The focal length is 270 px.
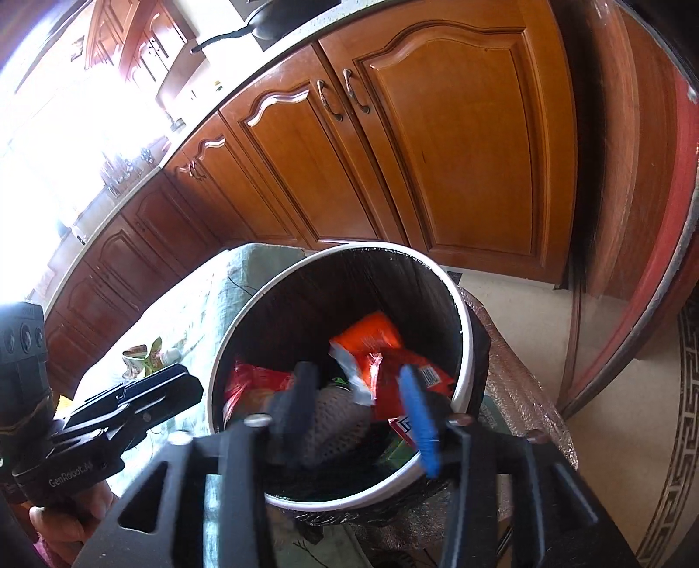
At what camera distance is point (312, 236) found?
1.01 m

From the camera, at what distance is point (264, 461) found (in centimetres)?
6.7

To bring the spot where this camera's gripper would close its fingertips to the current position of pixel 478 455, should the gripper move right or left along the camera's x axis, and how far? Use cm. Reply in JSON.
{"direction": "right", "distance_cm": 3.4}

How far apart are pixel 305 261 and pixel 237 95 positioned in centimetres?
69.7

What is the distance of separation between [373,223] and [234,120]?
56.6cm

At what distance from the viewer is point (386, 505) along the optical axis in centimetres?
11.4

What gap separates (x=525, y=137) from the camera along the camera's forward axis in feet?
1.16

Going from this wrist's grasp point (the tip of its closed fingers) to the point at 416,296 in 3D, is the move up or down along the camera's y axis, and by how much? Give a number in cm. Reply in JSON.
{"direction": "up", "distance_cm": 3.9}

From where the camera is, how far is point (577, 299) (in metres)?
0.53

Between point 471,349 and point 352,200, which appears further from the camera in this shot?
point 352,200

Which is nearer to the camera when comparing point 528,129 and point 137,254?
point 528,129

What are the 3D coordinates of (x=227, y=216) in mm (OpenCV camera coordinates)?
(-659, -426, 1233)

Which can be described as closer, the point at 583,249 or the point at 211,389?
the point at 211,389

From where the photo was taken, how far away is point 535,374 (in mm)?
513

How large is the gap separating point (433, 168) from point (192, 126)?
91.1 centimetres

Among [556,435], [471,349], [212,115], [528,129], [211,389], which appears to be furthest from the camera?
[212,115]

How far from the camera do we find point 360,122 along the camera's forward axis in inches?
20.08

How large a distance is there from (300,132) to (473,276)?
2.098 feet

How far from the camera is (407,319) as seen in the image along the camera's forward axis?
0.826ft

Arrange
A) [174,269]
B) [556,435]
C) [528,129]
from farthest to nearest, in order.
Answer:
[174,269] → [528,129] → [556,435]

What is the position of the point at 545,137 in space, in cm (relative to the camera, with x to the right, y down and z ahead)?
(34.1, -29.1, 32.7)

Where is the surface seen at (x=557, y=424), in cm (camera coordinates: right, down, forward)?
(30.5, 18.9, 28.8)

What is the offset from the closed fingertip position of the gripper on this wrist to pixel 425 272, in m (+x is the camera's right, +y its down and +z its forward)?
(0.050, -0.056, 0.060)

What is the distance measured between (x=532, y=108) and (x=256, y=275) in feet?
1.77

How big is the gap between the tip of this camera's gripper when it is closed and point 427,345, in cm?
14.3

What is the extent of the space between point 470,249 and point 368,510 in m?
0.68

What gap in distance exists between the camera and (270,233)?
115.9 cm
